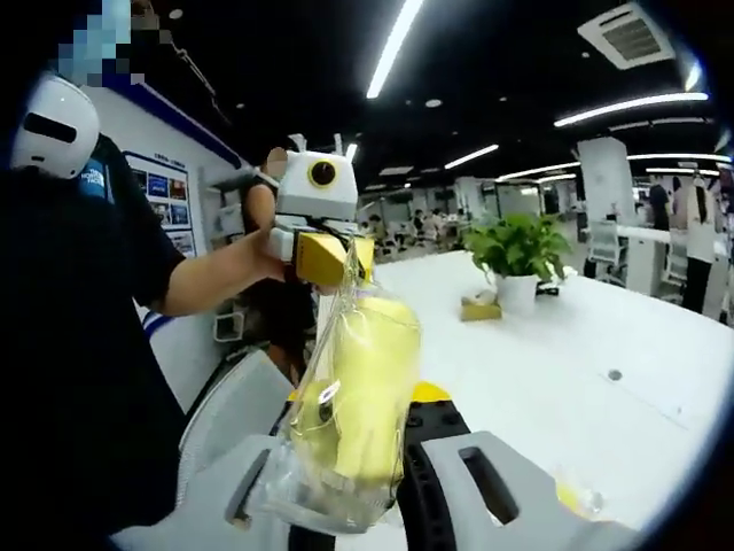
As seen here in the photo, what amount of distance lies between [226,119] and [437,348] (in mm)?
3398

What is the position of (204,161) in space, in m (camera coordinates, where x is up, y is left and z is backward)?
(1.215, 1.810, -2.028)

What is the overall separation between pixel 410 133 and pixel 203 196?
3.41 meters

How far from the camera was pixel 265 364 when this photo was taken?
402mm

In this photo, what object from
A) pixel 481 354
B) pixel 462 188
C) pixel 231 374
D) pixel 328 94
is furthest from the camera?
pixel 462 188

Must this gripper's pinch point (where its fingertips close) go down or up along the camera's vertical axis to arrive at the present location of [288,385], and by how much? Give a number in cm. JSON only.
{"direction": "down", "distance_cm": 17.0}

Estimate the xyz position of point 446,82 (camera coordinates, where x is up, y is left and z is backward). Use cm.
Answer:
(243.5, -100.6, -230.0)

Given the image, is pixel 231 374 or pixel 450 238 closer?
pixel 231 374

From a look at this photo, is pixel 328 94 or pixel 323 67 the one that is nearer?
pixel 323 67

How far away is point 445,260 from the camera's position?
1665mm

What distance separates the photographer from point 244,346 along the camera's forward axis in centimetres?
188.7

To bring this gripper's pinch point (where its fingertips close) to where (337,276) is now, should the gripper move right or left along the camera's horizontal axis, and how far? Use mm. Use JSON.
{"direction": "left", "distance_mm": 27}

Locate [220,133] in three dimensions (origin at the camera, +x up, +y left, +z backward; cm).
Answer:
(172.4, 185.3, -226.4)

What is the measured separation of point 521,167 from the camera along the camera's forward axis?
4283 millimetres

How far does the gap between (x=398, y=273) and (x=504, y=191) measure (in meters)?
4.61

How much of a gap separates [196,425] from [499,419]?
17.91 inches

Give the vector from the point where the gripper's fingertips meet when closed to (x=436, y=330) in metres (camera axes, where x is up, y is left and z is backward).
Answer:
(-0.120, -0.191, -0.563)

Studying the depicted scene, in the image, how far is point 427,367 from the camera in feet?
1.69

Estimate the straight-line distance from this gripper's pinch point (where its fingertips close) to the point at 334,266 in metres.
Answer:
0.07

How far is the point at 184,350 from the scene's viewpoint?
4.565ft

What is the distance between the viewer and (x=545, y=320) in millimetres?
573

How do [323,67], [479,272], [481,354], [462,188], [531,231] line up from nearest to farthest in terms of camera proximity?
[481,354] → [531,231] → [479,272] → [323,67] → [462,188]

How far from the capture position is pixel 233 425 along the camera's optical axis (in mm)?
261

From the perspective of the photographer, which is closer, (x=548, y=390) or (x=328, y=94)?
(x=548, y=390)

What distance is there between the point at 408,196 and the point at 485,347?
5095mm

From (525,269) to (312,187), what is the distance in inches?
25.95

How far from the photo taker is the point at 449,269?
4.579 ft
